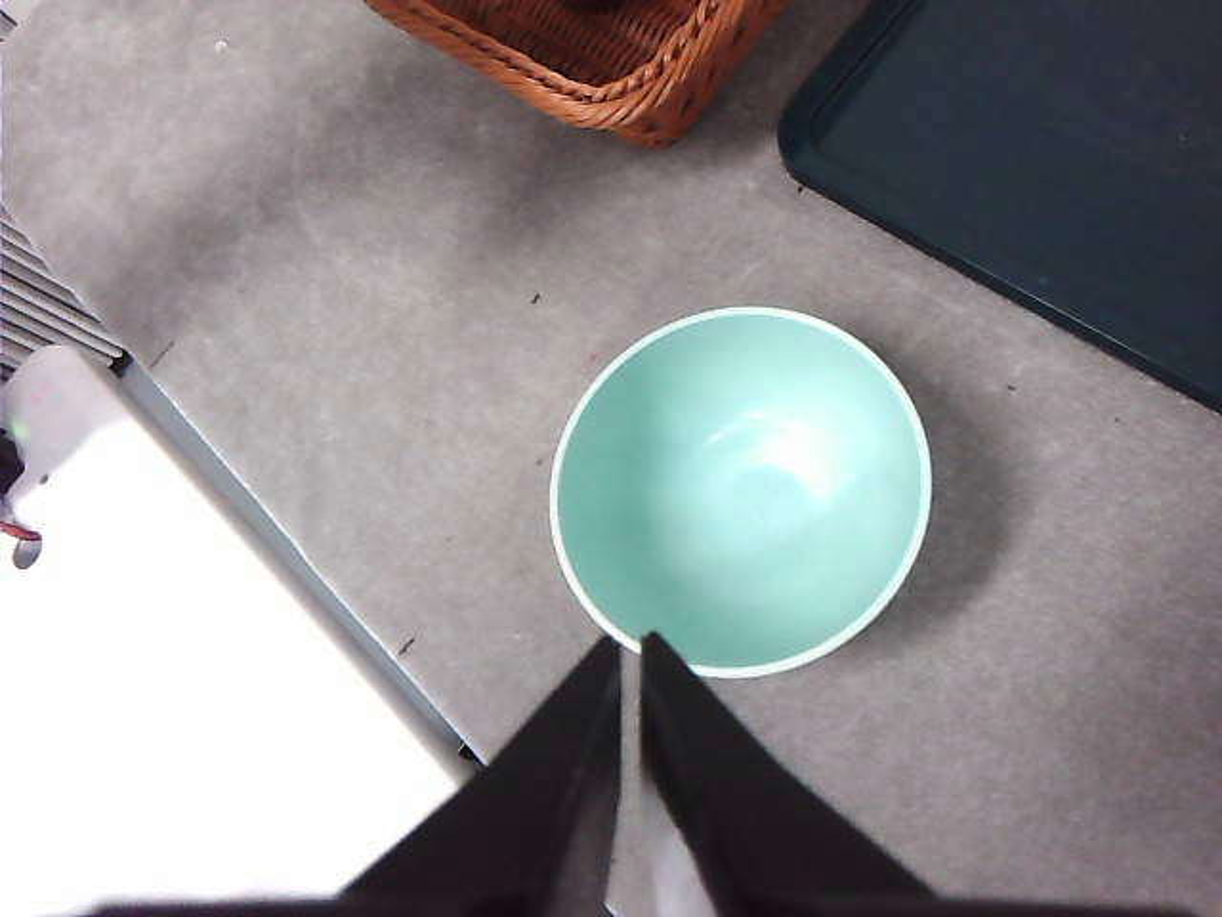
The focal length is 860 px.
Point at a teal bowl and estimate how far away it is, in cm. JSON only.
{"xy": [741, 488], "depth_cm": 32.4}
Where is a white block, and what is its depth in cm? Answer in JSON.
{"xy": [174, 648], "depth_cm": 38.2}
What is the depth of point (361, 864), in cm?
32.2
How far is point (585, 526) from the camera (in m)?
0.309
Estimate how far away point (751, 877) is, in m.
0.068
